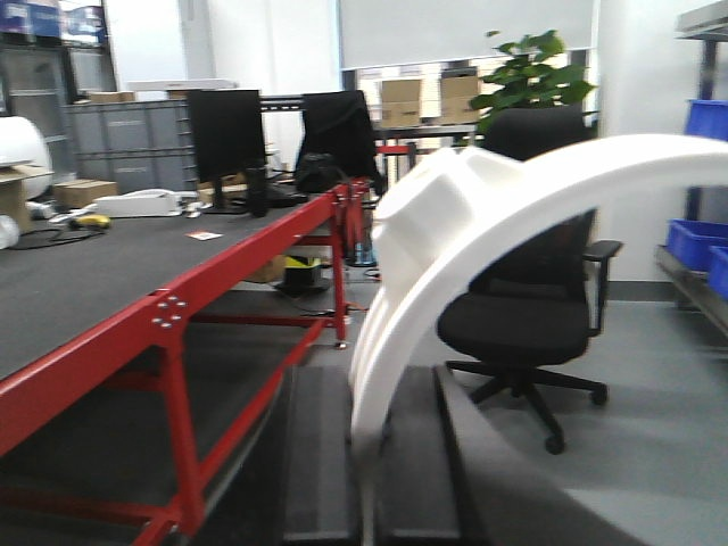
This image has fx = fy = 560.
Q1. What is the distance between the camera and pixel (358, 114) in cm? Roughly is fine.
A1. 272 centimetres.

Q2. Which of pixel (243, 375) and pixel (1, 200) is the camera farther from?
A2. Pixel (243, 375).

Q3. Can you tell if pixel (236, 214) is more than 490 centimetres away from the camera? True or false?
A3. False.

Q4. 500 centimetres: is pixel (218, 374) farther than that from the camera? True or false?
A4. False.

